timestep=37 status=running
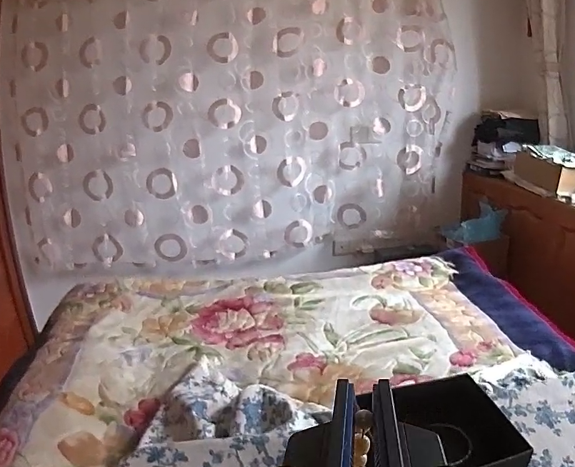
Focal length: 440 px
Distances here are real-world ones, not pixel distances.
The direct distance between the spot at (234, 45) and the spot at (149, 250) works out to 1.1 m.
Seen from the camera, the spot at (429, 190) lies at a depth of 2.3 m.
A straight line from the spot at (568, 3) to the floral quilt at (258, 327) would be 2.2 m long.
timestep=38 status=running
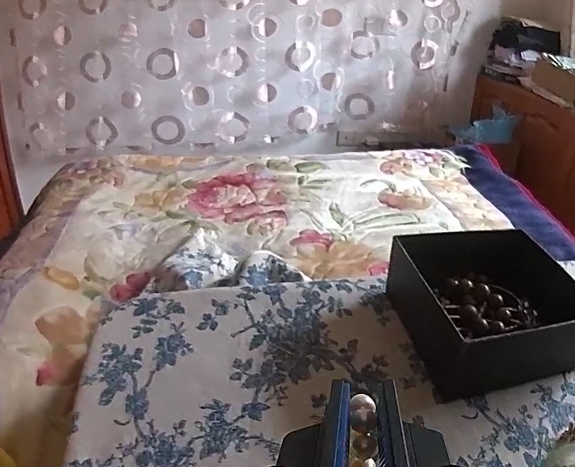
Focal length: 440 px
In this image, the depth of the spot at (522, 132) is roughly 1.8 m.
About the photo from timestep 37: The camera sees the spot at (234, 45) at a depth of 1.9 m.
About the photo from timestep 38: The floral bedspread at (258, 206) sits 1.1 m from the camera.
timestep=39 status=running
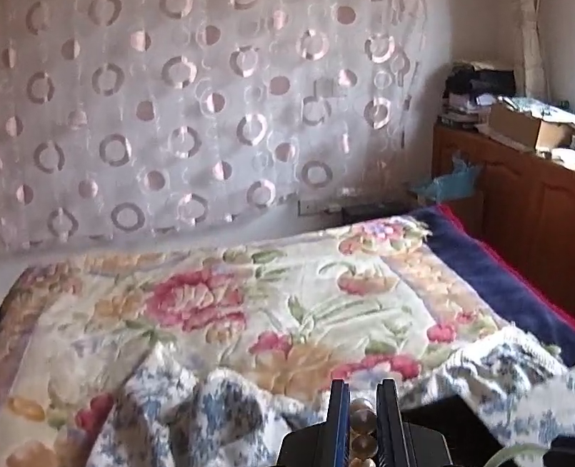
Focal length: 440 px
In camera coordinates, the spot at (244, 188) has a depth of 2.1 m.
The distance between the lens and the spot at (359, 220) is 2.1 m.
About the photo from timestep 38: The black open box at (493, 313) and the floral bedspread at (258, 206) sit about 0.9 m from each other.
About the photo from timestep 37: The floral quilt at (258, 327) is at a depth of 1.2 m.
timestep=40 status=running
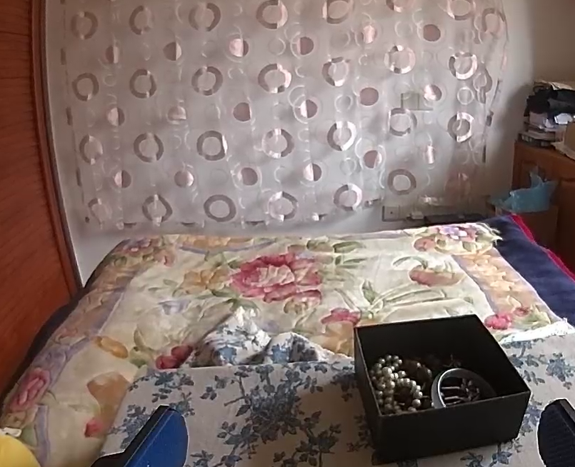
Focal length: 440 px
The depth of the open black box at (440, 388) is 0.3 m.
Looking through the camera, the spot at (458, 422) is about 0.3 m away.
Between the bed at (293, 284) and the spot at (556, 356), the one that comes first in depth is the spot at (556, 356).
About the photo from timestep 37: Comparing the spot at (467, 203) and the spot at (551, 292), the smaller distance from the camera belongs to the spot at (551, 292).
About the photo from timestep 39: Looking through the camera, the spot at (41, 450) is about 0.6 m away.
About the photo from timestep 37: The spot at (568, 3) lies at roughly 1.8 m from the camera.
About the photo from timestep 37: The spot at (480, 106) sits 2.2 m from the camera.
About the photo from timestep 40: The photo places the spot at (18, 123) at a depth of 1.0 m.
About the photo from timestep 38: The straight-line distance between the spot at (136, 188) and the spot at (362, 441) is 1.2 m.
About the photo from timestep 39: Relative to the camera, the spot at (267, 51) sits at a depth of 1.9 m.
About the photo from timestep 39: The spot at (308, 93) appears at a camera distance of 2.0 m.
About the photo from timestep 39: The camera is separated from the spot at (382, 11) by 1.9 m.
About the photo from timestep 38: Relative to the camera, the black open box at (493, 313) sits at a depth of 0.3 m.
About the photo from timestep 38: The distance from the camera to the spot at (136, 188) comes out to 1.2 m.
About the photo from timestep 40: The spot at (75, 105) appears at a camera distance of 2.0 m.
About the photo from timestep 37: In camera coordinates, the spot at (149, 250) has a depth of 2.1 m.
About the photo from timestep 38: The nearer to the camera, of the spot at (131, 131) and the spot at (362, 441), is the spot at (362, 441).
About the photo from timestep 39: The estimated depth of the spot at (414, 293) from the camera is 1.1 m.
